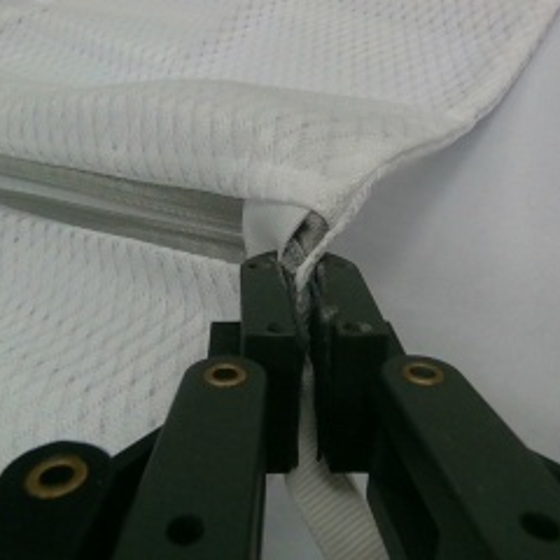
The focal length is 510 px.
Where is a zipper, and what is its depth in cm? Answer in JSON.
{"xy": [178, 218], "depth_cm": 14.7}
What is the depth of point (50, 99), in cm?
16.9
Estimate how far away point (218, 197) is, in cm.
13.8
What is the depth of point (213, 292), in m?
0.130
